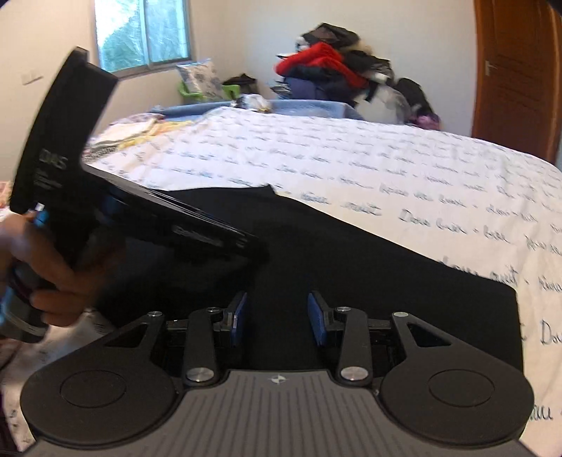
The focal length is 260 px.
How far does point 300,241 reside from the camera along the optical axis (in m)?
0.234

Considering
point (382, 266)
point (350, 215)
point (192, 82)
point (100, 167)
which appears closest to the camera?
point (382, 266)

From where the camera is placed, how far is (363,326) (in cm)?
8.2

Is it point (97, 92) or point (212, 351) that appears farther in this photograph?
point (97, 92)

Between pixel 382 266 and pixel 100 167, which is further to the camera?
pixel 100 167

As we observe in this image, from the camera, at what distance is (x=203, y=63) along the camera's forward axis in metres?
2.054

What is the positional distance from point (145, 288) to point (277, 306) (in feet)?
0.349

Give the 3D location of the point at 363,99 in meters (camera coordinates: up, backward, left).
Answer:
(1.042, -1.724, -0.641)

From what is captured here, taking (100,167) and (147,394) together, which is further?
(100,167)

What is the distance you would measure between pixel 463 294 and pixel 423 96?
220.6 cm

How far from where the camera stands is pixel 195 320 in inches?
3.36

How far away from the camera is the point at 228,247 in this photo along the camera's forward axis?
0.177 m

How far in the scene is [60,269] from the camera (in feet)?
0.395

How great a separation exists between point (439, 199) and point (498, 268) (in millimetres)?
140

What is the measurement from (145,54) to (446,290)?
2.730m

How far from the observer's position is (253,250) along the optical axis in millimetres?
188

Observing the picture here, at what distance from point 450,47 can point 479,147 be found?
6.248ft

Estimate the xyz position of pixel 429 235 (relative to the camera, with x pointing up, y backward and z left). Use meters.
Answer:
(0.002, -0.253, -0.165)

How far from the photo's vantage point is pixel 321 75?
155.6 centimetres

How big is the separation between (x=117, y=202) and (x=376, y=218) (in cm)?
25.9

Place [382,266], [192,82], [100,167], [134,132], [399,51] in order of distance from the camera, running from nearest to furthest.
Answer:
[382,266] → [100,167] → [134,132] → [399,51] → [192,82]

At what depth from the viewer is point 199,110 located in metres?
1.328

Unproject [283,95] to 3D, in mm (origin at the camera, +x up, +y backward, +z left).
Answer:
(1038, -1732, -33)
